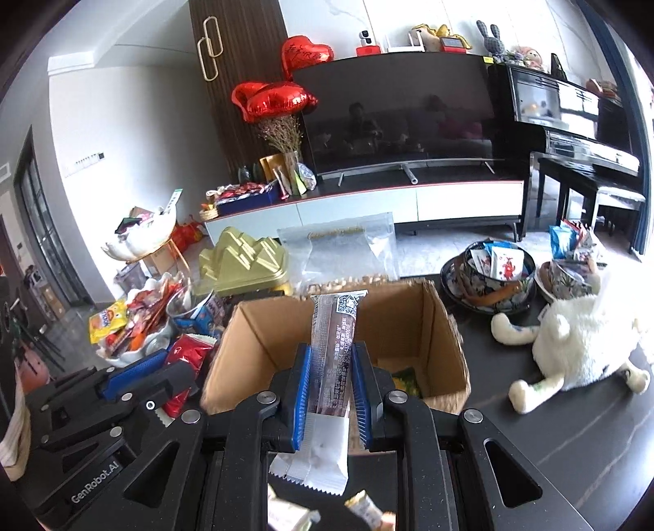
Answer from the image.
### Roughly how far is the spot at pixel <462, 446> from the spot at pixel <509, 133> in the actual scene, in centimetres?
About 171.4 cm, straight-line.

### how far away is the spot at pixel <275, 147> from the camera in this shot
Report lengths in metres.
The spot at pixel <275, 147> sits about 1.419 m away.

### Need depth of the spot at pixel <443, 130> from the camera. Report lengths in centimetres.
It's about 120.9 cm away.

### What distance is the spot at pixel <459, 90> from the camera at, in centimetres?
102.2 cm from the camera.

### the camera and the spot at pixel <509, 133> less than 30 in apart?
No.

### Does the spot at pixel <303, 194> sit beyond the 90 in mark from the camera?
No.

